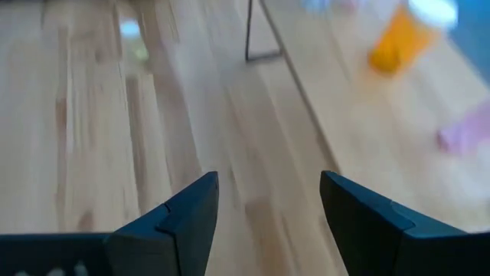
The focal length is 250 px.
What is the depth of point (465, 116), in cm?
23.8
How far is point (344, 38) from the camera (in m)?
0.27
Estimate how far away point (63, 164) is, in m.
0.33
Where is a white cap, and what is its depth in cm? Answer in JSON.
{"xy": [432, 18], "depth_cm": 19.1}
